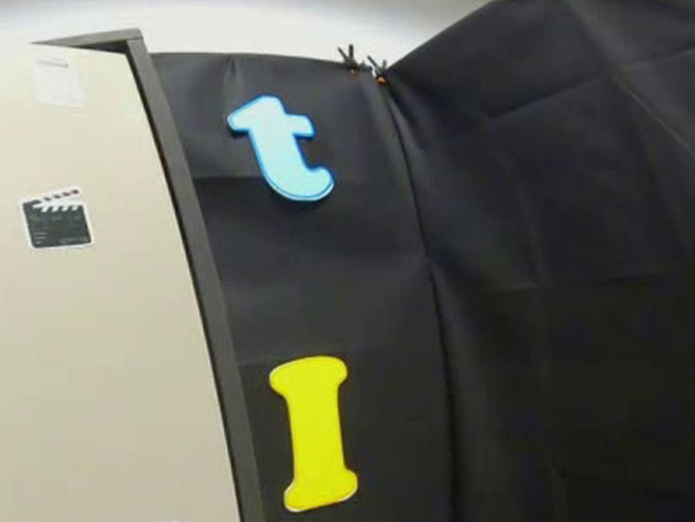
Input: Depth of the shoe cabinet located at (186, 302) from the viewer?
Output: around 35.9 centimetres
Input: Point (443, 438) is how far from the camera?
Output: around 112.4 centimetres
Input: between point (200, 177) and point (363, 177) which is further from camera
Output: point (363, 177)
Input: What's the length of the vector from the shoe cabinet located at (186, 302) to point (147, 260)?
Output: around 4.0 centimetres
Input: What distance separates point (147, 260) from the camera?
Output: around 34.6 centimetres
